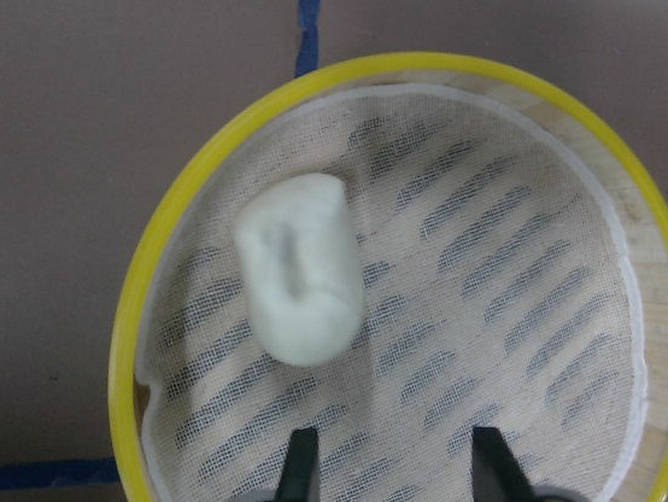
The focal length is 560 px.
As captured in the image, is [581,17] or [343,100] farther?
[581,17]

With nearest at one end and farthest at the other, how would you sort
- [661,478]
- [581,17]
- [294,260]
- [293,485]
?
[293,485], [294,260], [661,478], [581,17]

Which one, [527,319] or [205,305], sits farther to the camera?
[527,319]

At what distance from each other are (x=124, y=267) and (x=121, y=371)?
0.148 ft

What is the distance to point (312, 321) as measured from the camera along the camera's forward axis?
7.86 inches

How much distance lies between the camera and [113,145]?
0.728 feet

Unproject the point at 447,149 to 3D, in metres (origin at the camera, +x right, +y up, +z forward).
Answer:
(0.049, 0.044, 0.240)

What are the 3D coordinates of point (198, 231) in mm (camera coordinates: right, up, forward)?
(-51, 7, 213)

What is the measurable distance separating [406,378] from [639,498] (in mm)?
114

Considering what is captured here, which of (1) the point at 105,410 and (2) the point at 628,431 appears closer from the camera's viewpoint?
(1) the point at 105,410

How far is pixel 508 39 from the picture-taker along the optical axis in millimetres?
268

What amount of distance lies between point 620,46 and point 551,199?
0.331 ft

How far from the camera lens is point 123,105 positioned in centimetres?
22.3

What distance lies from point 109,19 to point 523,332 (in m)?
0.217

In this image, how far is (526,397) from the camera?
0.252 meters

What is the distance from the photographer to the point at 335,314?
20.1 cm

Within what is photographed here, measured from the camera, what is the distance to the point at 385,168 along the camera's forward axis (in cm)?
23.5

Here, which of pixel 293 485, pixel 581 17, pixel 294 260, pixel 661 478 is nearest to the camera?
pixel 293 485

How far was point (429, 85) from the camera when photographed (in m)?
0.226

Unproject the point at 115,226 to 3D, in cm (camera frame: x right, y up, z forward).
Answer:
(-8.5, 1.0, 22.2)

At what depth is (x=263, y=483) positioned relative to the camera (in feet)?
0.724

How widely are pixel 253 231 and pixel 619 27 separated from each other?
22.3 cm

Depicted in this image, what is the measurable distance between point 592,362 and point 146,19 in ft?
0.796
